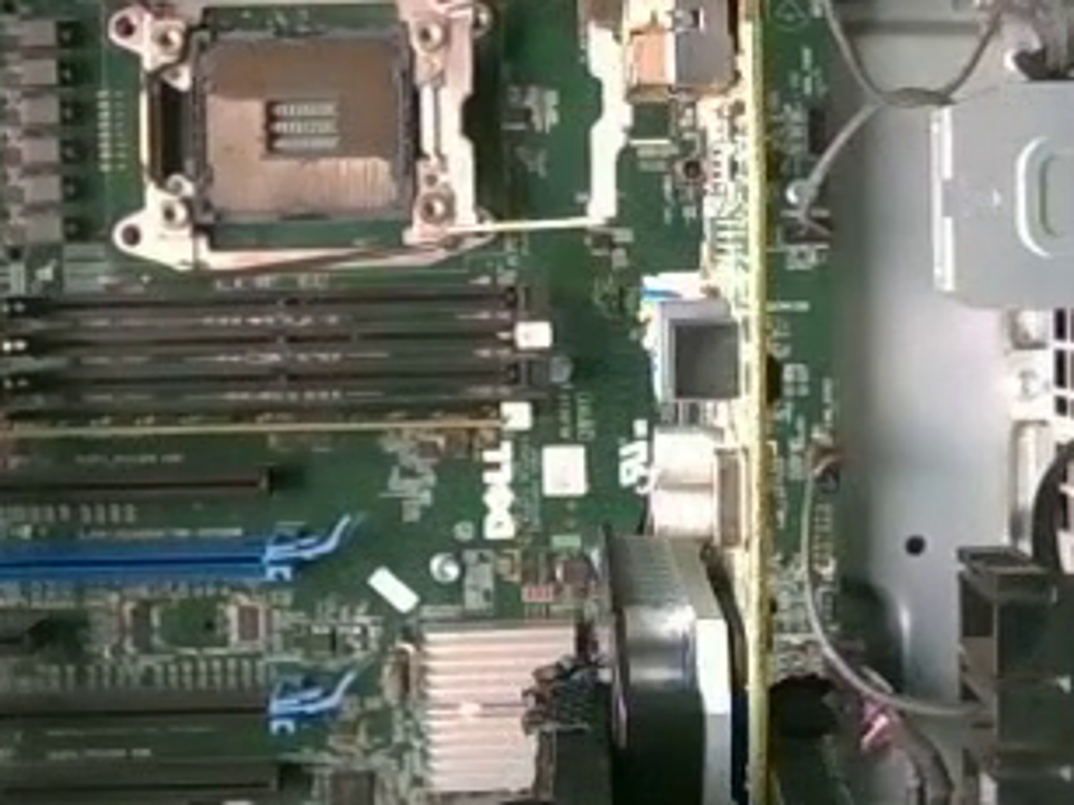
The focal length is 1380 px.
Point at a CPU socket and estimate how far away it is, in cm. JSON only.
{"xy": [299, 106], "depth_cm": 37.0}
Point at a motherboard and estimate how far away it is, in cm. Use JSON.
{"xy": [257, 285], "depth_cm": 37.2}
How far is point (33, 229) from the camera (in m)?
0.366
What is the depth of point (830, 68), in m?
0.377
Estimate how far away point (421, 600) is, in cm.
37.6
